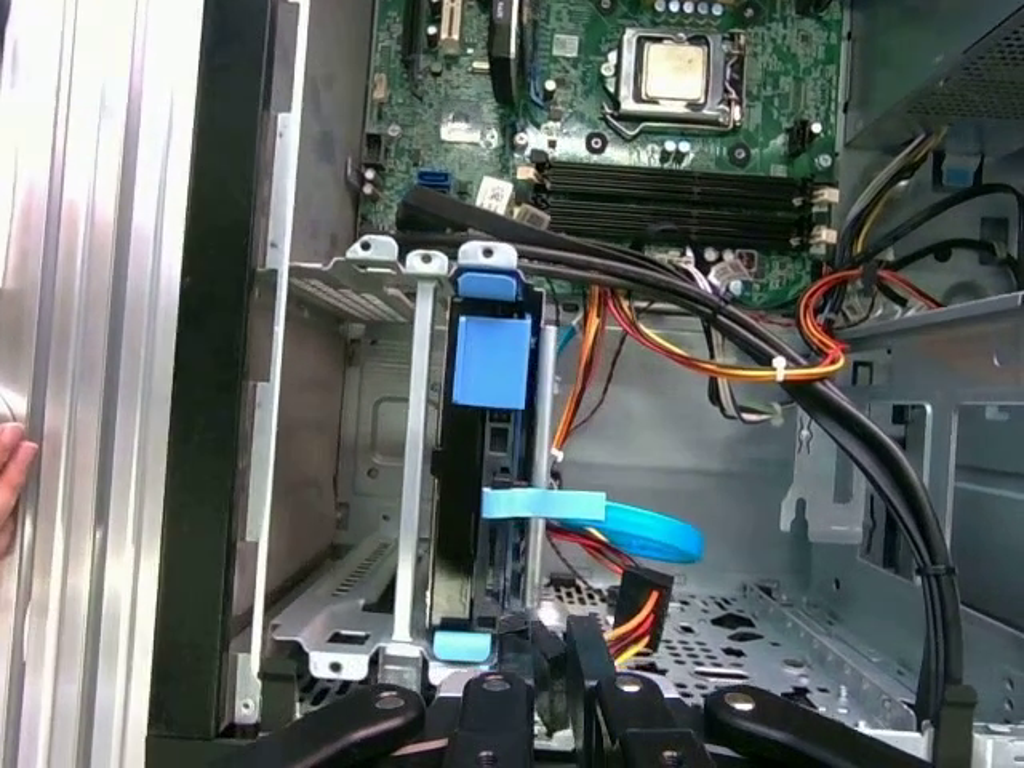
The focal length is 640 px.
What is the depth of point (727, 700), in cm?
10.5
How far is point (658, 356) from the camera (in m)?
0.34
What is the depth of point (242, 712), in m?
0.17
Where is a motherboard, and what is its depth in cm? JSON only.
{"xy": [666, 127], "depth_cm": 32.5}
